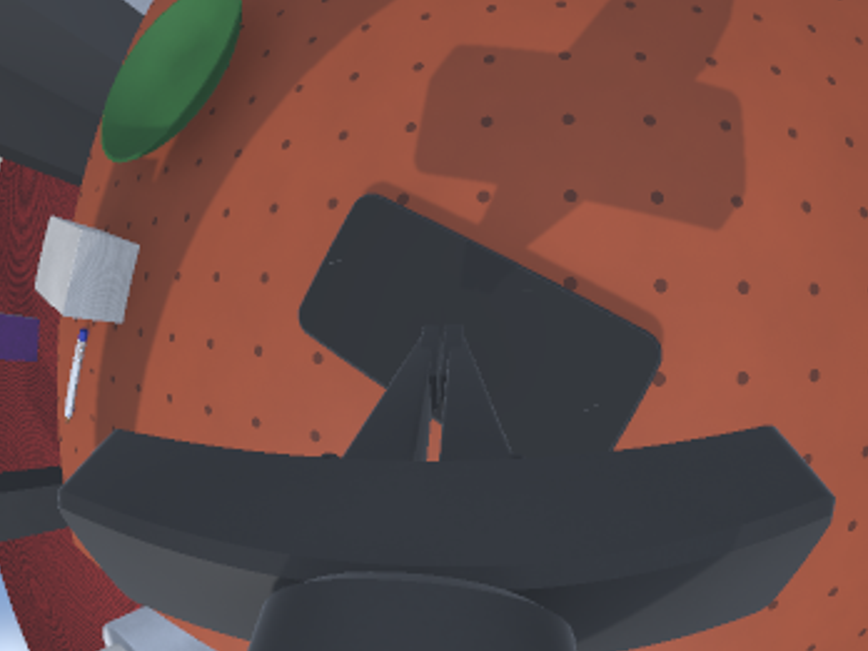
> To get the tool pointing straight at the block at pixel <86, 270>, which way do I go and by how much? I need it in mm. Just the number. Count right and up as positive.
-245, 11
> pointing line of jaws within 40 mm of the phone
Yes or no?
Yes
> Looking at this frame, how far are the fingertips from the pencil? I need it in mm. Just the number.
339
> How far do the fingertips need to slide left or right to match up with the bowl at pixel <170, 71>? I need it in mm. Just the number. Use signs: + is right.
-241
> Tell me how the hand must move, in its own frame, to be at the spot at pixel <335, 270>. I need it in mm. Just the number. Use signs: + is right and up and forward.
-54, 11, 49
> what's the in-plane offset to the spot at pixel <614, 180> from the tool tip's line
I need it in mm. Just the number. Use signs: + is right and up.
74, 53
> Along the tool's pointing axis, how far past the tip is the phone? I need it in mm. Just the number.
20
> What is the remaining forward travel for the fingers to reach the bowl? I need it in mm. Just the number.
176
